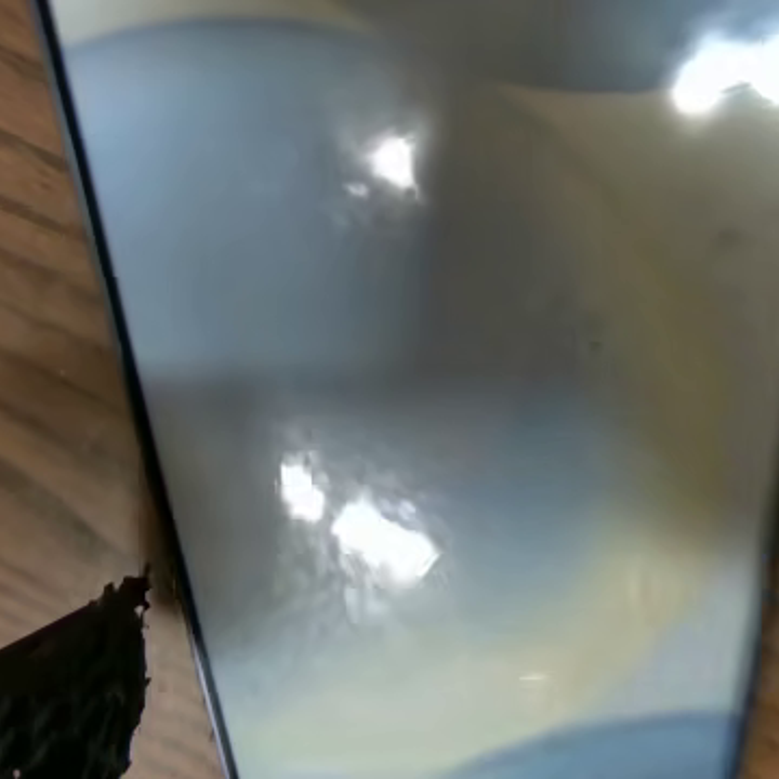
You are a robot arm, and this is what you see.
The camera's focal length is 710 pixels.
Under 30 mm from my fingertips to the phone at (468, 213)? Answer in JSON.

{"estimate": false}

